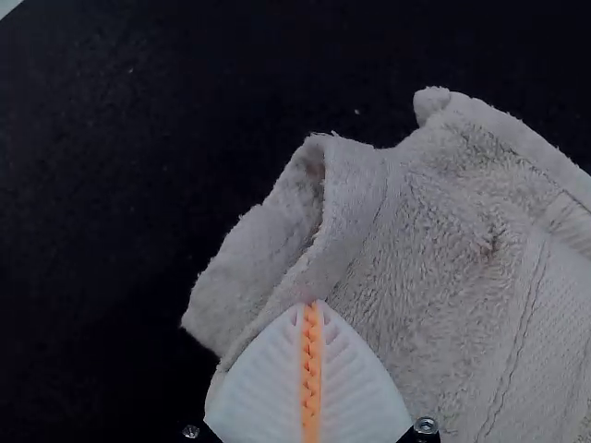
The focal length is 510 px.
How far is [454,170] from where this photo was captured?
13.9 cm

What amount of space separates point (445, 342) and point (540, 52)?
139mm

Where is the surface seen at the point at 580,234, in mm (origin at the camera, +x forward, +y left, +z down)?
(131, -83, 1)

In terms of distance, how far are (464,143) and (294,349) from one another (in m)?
0.07

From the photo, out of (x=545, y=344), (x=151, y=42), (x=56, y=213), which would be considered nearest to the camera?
(x=545, y=344)

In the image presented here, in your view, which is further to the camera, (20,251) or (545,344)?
(20,251)

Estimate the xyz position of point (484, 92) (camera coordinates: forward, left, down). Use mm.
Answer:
(185, -72, -55)

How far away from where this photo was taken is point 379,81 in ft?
0.65

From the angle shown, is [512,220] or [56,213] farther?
[56,213]

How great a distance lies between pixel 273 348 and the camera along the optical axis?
11.5cm

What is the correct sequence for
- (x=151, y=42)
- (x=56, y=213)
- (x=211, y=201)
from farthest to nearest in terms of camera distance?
(x=151, y=42) > (x=56, y=213) > (x=211, y=201)

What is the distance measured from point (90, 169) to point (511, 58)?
7.71 inches

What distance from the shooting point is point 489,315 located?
0.426 feet

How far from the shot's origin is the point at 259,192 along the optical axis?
0.625 feet

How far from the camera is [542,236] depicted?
0.13 m

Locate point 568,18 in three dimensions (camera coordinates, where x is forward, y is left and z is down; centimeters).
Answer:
(19.2, -12.8, -10.2)

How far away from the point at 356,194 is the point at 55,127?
0.19 metres

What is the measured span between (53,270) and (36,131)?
95mm

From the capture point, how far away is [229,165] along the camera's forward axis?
0.653 ft

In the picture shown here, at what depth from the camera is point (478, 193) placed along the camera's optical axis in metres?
0.14

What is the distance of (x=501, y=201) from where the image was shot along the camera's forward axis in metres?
0.14

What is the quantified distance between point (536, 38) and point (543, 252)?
0.12 metres

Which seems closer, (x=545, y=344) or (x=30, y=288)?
(x=545, y=344)
